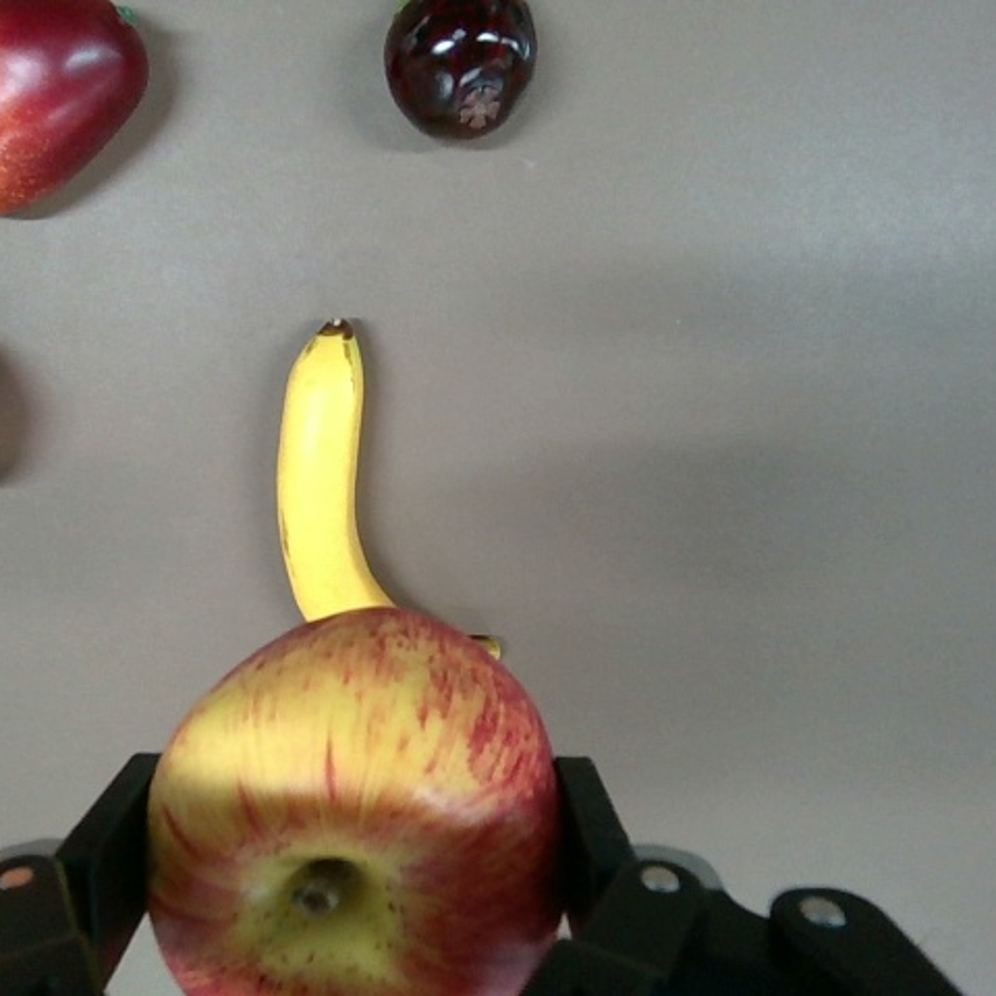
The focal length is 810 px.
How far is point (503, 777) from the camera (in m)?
0.121
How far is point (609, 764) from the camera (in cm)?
45.4
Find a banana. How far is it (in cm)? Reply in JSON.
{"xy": [328, 569], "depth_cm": 38.4}
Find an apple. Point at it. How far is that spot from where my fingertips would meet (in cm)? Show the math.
Where the fingertips would meet: at (360, 811), depth: about 16.4 cm
Apple: at (351, 804), depth: about 11.5 cm
Ahead = object depth - fingertip depth = 11.5 - 16.4 = -4.9 cm
Right of the fingertips: about 0.2 cm
Down from the fingertips: about -1.9 cm
Total distance = sqrt(ahead^2 + right^2 + down^2) = sqrt((-4.9)^2 + 0.2^2 + (-1.9)^2) = 5.3 cm
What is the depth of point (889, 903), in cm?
47.7
